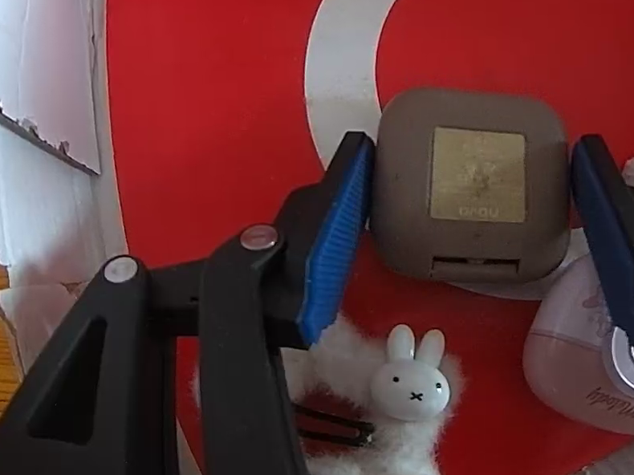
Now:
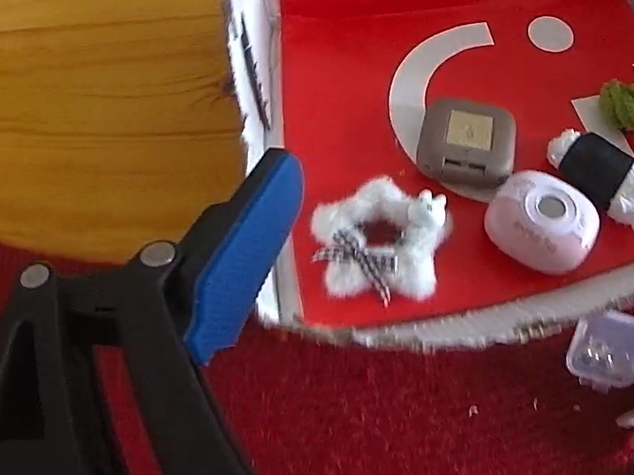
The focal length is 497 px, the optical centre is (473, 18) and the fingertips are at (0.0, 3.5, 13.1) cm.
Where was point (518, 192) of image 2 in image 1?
[594, 327]
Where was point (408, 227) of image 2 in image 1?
[378, 420]
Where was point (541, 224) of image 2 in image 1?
out of view
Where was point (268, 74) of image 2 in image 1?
[80, 59]
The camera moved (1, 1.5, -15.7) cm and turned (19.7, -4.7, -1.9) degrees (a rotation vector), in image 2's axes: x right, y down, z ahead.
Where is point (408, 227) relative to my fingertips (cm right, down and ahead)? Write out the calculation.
In image 1: (378, 420)
Lens distortion: too large to triangulate
Estimated depth ≈ 20.5 cm
Right of the camera ≈ -2.9 cm
Down from the camera ≈ 9.3 cm
Offset = (right, down, depth) − fingertips = (-2.9, 9.3, 20.5) − (0.0, 3.5, 13.1) = (-2.9, 5.8, 7.4) cm
Between the fingers? no
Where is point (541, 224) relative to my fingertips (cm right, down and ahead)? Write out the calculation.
In image 1: out of view, so can't triangulate
Estimated depth ≈ 20.6 cm
Right of the camera ≈ 3.0 cm
Down from the camera ≈ 9.2 cm
Offset = (right, down, depth) − fingertips = (3.0, 9.2, 20.6) − (0.0, 3.5, 13.1) = (3.0, 5.7, 7.5) cm
Between the fingers? no
